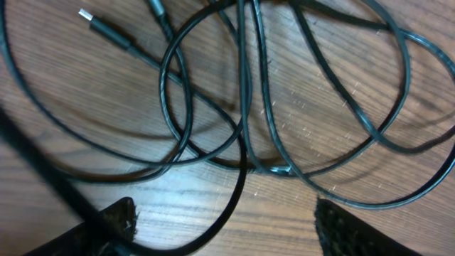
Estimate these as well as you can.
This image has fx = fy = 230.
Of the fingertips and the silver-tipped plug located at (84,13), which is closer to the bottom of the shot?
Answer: the fingertips
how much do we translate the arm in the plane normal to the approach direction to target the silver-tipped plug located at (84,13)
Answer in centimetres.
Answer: left 8.7 centimetres and up 7.4 centimetres
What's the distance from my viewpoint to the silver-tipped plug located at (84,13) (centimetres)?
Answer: about 13.9 centimetres
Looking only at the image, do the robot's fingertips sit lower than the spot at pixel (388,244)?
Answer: no
